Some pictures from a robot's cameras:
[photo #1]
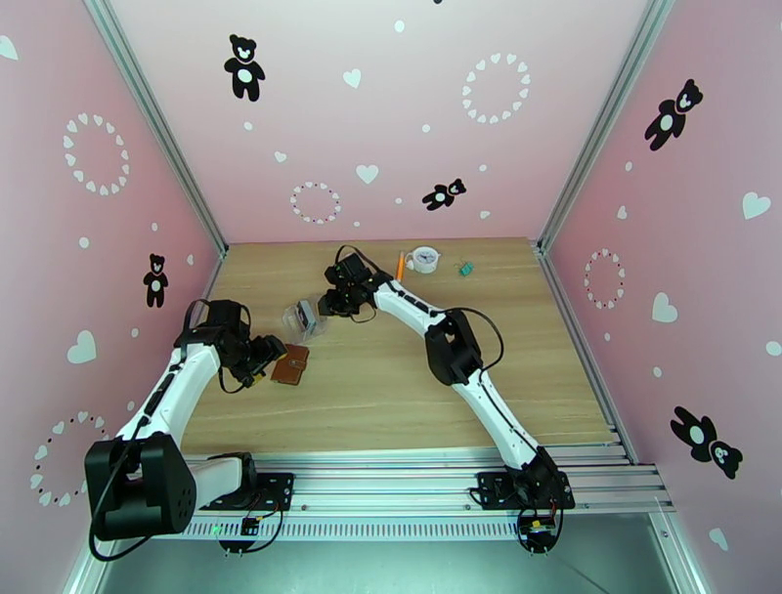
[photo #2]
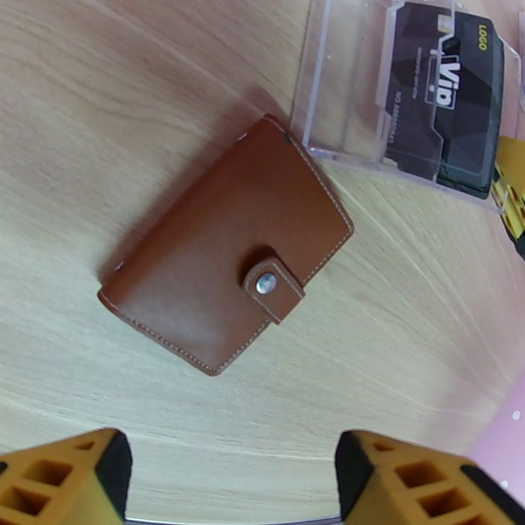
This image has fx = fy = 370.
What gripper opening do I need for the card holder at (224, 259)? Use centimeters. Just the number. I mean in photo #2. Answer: 10.4
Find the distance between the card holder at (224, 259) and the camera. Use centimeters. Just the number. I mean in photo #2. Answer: 15.1
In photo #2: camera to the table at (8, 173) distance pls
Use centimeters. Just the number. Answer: 12.0
